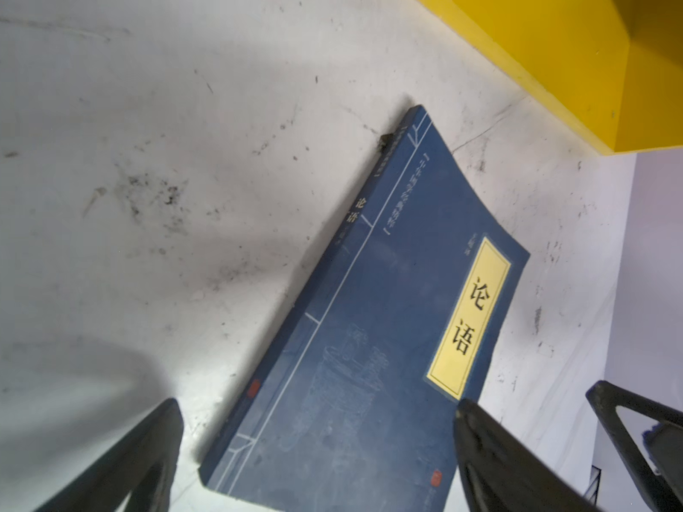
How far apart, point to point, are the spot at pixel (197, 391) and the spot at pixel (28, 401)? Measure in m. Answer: 0.047 metres
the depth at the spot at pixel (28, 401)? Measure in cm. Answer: 7.7 centimetres
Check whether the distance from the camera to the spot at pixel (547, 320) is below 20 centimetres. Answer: nope
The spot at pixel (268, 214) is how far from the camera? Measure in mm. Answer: 117 millimetres
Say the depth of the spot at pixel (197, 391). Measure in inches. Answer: 4.2 inches
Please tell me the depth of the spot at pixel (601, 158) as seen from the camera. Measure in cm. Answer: 39.2 centimetres
